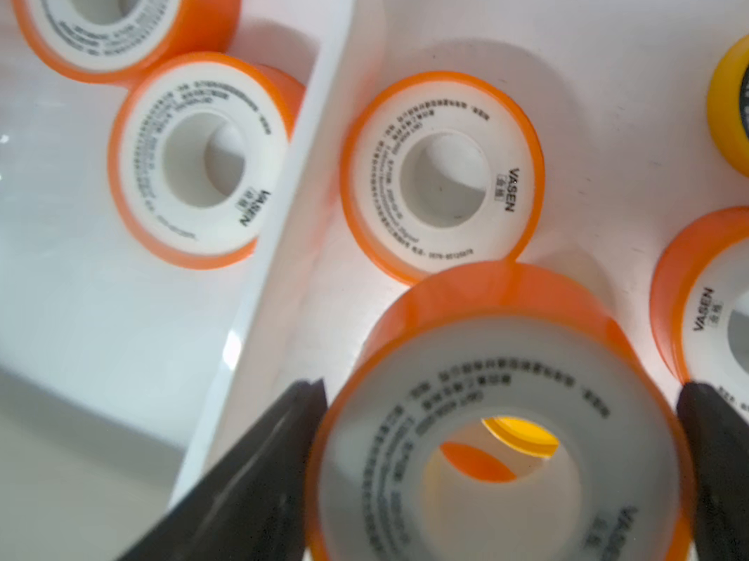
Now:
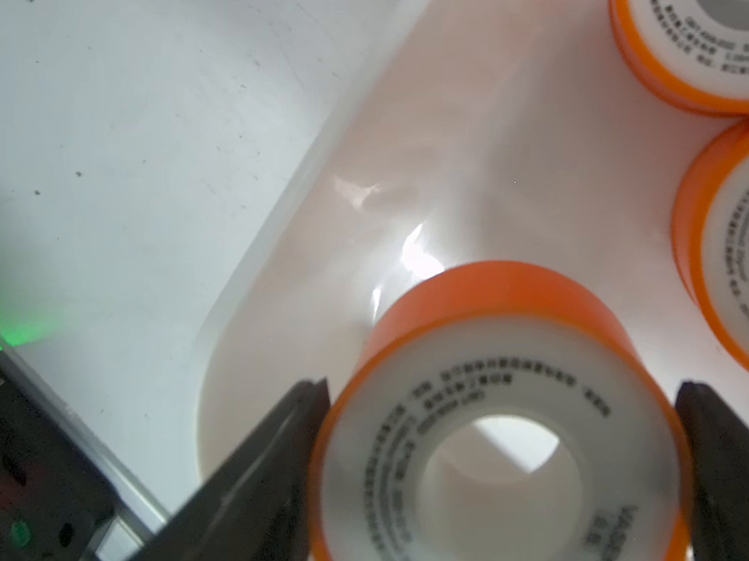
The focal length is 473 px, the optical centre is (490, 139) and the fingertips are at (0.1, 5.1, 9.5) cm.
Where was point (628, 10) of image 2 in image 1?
[36, 33]
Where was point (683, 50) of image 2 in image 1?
[79, 50]
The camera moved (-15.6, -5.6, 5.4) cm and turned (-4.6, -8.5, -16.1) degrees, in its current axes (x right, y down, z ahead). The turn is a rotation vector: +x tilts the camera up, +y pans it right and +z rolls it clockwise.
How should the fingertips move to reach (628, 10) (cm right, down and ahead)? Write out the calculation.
In image 1: (36, 33)
Lens distortion: small
Without the rotation = (36, 33) rotated by (4.6, 8.5, 16.1) degrees = (189, -96)
Parallax in x = 189 − 628 = -439 px
Pixels from centre = 189 − 490 = -301 px
Depth = (focal length × move right − pixels from centre × move ahead) ÷ parallax = (473 × (-15.6) − (-301) × 5.4) ÷ (-439) = (-7378.8 − (-1625.4)) ÷ (-439) = -5753.4 ÷ (-439) = 13.1 cm
Right of the camera ≈ 3.8 cm
Down from the camera ≈ -3.3 cm
From the fingertips = (right, down, depth) − fingertips = (3.8, -3.3, 13.1) − (0.1, 5.1, 9.5) = (3.7, -8.4, 3.6) cm
Would the fingertips close on that exact spot? no
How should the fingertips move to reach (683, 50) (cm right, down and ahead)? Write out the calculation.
In image 1: (79, 50)
Lens distortion: small
Without the rotation = (79, 50) rotated by (4.6, 8.5, 16.1) degrees = (220, -72)
Parallax in x = 220 − 683 = -463 px
Pixels from centre = 220 − 490 = -270 px
Depth = (focal length × move right − pixels from centre × move ahead) ÷ parallax = (473 × (-15.6) − (-270) × 5.4) ÷ (-463) = (-7378.8 − (-1458)) ÷ (-463) = -5920.8 ÷ (-463) = 12.8 cm
Right of the camera ≈ 5.2 cm
Down from the camera ≈ -2.2 cm
From the fingertips = (right, down, depth) − fingertips = (5.2, -2.2, 12.8) − (0.1, 5.1, 9.5) = (5.1, -7.3, 3.3) cm
Would the fingertips close on that exact spot? no
